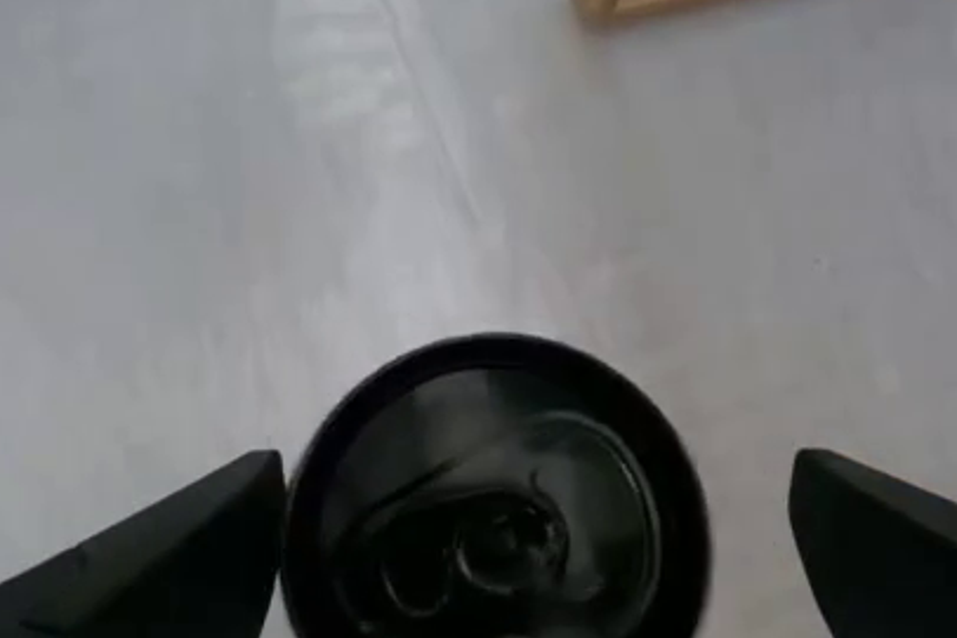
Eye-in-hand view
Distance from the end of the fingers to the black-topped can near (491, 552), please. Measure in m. roughly 0.011 m
